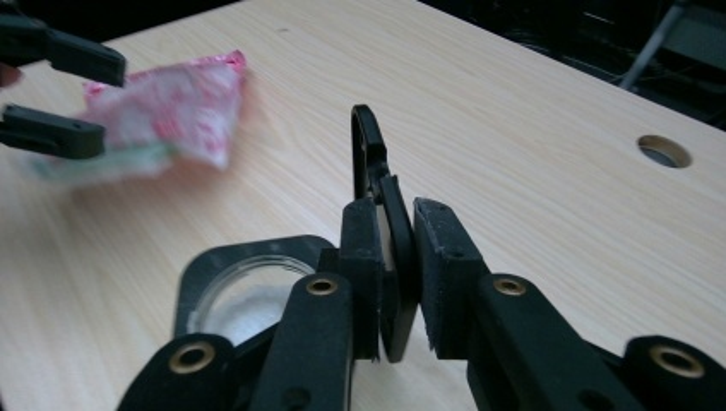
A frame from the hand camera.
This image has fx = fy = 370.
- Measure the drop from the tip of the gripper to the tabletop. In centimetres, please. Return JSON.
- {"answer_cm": 14.3}
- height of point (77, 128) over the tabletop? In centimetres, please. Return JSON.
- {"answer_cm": 10.9}
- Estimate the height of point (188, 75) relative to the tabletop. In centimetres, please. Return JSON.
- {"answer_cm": 4.0}
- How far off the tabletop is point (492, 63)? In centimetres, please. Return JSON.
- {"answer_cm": 0.0}
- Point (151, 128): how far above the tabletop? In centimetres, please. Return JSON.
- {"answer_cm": 3.3}
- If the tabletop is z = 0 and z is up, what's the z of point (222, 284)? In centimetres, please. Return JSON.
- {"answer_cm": 8.0}
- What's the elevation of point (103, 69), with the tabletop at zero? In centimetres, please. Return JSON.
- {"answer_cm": 9.9}
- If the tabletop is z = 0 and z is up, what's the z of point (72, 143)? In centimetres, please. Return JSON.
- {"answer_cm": 10.3}
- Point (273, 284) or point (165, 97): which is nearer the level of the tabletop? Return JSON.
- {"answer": "point (165, 97)"}
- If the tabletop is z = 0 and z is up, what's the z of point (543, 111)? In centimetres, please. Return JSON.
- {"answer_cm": 0.0}
